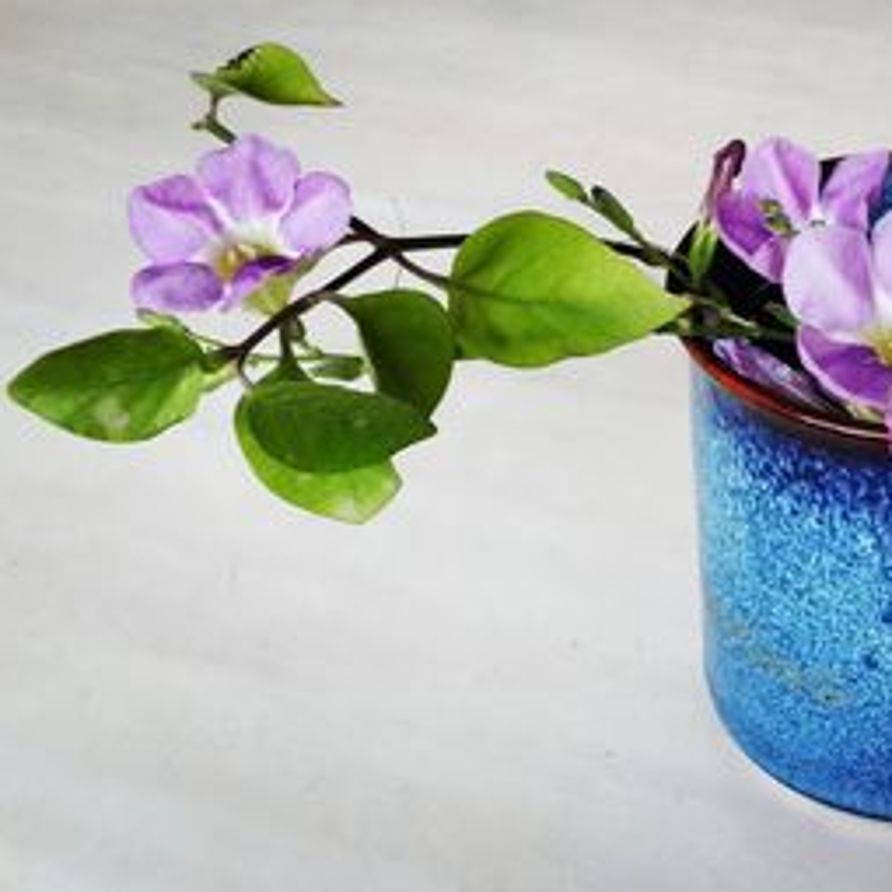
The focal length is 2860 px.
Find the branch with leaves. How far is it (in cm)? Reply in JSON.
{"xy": [397, 330], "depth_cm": 49.7}
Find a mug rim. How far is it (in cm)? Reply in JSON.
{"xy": [844, 421], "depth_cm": 51.8}
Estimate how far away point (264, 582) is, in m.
0.67
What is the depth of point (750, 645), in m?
0.57
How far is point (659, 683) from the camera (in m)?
0.63
